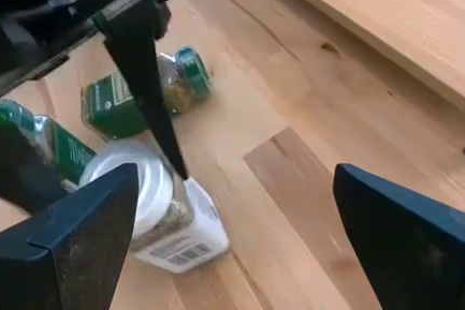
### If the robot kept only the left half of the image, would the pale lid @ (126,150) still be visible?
Yes

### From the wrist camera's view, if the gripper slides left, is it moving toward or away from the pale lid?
Toward

